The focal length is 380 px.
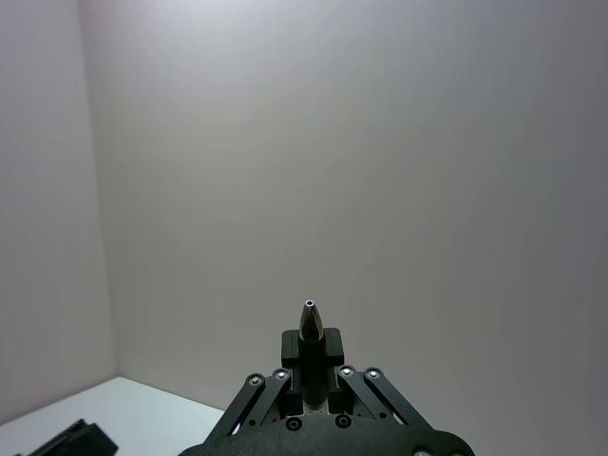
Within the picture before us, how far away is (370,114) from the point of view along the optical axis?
0.486 metres

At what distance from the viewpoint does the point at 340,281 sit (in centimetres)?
54.1

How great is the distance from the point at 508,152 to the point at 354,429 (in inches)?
15.69

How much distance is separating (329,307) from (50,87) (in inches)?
24.51

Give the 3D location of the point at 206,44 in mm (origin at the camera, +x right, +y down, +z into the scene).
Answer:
(-151, -293, 592)

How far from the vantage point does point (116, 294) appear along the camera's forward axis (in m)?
0.809

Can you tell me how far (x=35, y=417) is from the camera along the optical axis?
68.6 cm

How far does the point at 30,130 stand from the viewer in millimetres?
640

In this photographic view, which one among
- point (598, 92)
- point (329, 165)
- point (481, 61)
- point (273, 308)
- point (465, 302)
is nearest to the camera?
point (598, 92)

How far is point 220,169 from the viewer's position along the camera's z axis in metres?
0.617

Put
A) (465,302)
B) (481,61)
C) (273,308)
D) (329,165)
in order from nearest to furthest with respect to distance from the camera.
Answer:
(481,61), (465,302), (329,165), (273,308)

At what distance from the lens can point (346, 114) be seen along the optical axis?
0.503 metres

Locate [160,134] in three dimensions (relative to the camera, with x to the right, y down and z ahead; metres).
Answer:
(-0.255, -0.170, 0.672)

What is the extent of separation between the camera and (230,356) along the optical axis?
0.673 metres

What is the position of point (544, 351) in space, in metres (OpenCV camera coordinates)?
(0.263, 0.134, 0.401)

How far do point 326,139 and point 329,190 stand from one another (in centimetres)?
7.2

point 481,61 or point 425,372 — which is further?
point 425,372

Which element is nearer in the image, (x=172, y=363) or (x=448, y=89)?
(x=448, y=89)

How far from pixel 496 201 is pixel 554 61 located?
5.86 inches

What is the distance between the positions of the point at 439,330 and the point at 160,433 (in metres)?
0.493

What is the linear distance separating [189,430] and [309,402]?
0.596 m

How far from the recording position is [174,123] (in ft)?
2.132

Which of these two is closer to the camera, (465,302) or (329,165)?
(465,302)
